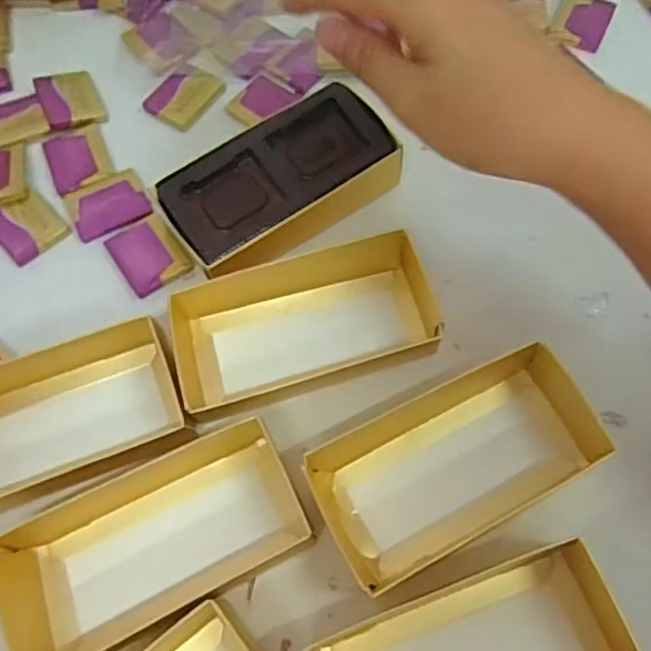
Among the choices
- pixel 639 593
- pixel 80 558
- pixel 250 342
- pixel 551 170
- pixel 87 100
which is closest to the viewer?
pixel 551 170

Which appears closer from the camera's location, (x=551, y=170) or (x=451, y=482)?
(x=551, y=170)

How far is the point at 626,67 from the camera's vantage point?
37.2 cm

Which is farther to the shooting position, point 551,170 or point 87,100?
point 87,100

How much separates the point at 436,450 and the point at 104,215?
21.4cm

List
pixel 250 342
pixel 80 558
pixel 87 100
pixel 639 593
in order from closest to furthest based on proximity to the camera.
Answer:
pixel 639 593
pixel 80 558
pixel 250 342
pixel 87 100

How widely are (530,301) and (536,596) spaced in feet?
0.456

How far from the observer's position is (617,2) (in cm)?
38.4

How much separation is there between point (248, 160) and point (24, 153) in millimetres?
141

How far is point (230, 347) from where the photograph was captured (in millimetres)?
318

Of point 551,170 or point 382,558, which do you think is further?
point 382,558

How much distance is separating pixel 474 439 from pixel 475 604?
69mm

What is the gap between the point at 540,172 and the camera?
213mm

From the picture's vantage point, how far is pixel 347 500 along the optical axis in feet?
0.922

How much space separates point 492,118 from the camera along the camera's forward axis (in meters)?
0.205

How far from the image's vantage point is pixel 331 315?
32.7cm

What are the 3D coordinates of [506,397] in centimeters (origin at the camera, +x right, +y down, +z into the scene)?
(8.5, 3.4, 29.3)

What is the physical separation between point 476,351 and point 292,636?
0.150m

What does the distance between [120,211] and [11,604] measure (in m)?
0.195

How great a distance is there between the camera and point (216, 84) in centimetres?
38.4

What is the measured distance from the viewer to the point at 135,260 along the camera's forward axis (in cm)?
33.6

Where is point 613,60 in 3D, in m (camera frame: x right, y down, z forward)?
(0.174, -0.160, 0.374)

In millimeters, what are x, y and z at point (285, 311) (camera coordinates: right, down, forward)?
(-20, -7, 327)
